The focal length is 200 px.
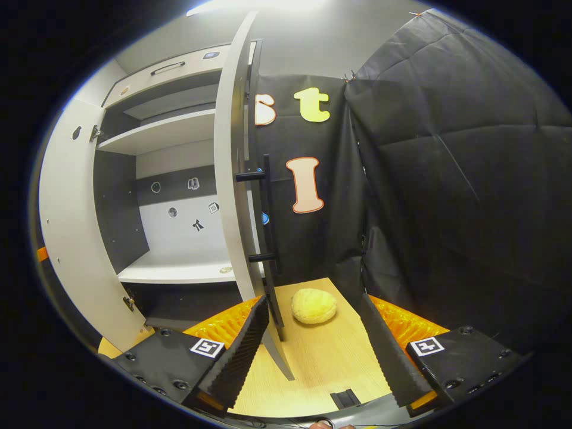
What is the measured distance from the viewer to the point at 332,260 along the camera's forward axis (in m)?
0.987

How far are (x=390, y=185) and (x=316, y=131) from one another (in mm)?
488

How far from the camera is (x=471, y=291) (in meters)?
0.295

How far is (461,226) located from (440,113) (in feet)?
1.164

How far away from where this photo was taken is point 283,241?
36.37 inches

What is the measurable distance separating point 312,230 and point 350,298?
0.509m

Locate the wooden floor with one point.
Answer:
[319, 369]

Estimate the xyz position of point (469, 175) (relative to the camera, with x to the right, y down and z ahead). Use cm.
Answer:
(42.5, -11.2, 29.0)

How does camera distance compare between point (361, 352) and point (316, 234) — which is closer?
point (361, 352)

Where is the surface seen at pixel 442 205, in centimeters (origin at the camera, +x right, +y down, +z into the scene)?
(42.9, -3.3, 40.3)

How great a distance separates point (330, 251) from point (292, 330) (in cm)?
52.9

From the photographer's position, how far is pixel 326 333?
52.8 centimetres

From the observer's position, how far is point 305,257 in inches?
37.83

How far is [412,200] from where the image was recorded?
1.776ft

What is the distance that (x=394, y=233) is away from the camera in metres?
0.705

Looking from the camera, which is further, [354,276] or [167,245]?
[354,276]

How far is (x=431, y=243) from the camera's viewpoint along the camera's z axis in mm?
472
